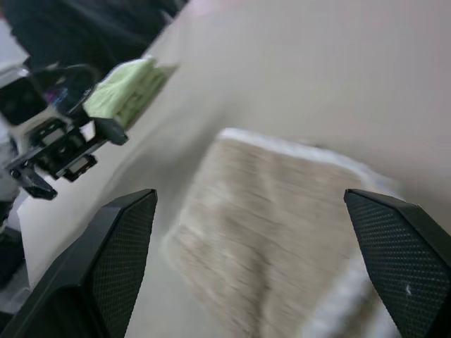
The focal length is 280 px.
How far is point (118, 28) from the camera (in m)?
0.888
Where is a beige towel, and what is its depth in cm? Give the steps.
Pixel: (263, 241)
Opposite edges: (221, 321), (311, 147)
Apparent size = sqrt((311 - 221)^2 + (321 - 147)^2) = 196 px
True size: about 13.2 cm
Depth = focal length * true size / apparent size = 280 * 13.2 / 196 = 18.9 cm
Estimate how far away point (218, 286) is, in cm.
18.9
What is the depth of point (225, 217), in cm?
21.6
